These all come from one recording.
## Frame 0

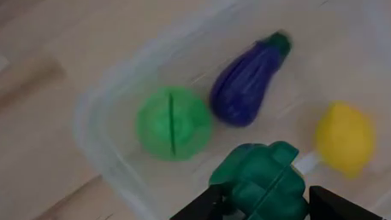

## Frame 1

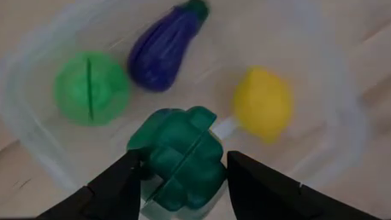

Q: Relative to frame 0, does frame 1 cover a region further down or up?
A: Down
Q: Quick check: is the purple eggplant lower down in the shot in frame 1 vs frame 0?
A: No
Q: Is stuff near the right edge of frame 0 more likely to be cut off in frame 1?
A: No
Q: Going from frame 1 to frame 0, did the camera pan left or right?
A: Left
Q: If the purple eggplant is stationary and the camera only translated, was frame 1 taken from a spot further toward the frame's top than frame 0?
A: No
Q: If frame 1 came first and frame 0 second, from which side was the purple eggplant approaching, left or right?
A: Left
